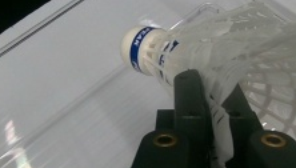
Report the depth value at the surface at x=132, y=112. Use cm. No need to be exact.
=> 22 cm.
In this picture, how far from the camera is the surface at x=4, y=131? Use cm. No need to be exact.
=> Somewhere near 24 cm.
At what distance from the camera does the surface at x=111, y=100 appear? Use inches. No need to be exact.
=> 9 in from the camera.
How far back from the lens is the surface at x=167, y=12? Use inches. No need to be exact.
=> 11 in or so.
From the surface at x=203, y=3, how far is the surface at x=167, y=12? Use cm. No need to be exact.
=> Close to 3 cm.
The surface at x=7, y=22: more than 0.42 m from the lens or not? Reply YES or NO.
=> NO.
